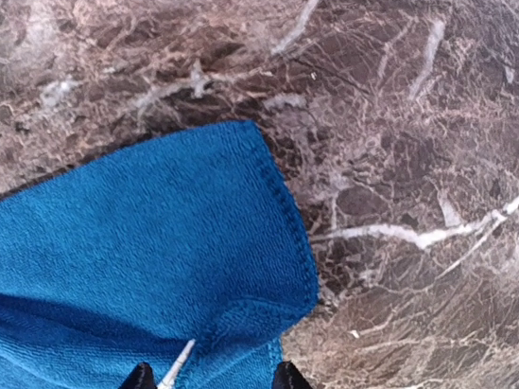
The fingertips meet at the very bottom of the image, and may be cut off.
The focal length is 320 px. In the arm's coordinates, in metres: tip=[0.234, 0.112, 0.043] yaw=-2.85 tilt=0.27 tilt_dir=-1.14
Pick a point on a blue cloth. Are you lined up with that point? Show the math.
Blue cloth: at (170, 241)
Spot straight below the gripper: (217, 337)
Offset right in the image ≈ -0.017 m
Offset up in the image ≈ 0.037 m
Image right, in the arm's axes = (cos(yaw), sin(yaw)) = (cos(-2.85), sin(-2.85)) = (-0.958, -0.287)
Image up, in the arm's axes = (-sin(yaw), cos(yaw)) = (0.287, -0.958)
Move = offset right × image right + offset up × image up = -0.017 × (-0.958, -0.287) + 0.037 × (0.287, -0.958) = (0.027, -0.031) m
Goal = tip + move = (0.234, 0.112) + (0.027, -0.031) = (0.261, 0.081) m
Distance to move = √(0.027² + (-0.031)²) = 0.041 m
Lined up (within 0.02 m)? 0.041 ≥ 0.02, so no
